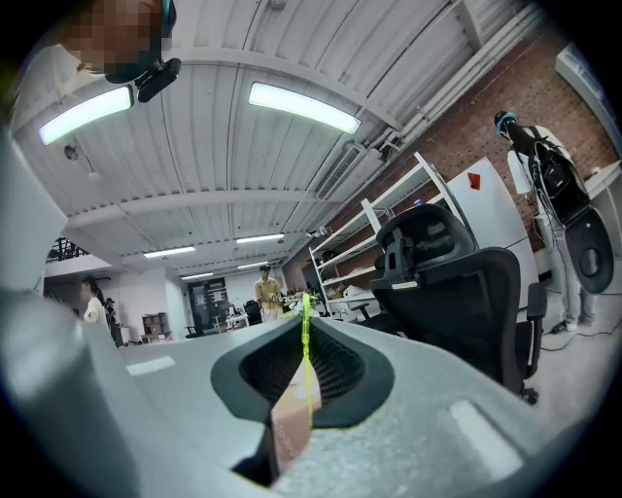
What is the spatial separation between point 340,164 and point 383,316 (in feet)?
7.27

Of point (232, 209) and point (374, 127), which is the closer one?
point (374, 127)

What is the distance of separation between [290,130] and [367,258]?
252.1 centimetres

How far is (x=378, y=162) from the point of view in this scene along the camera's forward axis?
2124 mm

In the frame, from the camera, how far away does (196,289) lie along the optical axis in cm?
428.4

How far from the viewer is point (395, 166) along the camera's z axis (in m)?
2.08

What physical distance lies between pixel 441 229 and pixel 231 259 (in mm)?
5601

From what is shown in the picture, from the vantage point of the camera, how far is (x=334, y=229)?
11.868 ft

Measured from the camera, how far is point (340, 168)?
7.244ft

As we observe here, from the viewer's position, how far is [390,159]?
2027 mm

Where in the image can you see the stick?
(305, 360)

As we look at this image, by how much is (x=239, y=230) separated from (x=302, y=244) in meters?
2.06

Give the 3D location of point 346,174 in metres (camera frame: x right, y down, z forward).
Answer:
(0.623, -1.206, 2.302)

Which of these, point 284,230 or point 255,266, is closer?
point 284,230

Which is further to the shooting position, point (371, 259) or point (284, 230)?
point (284, 230)

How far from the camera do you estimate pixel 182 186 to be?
1.70 metres

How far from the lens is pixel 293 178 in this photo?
8.014 ft

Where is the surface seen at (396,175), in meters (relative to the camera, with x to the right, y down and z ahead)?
(1.436, -1.172, 2.104)
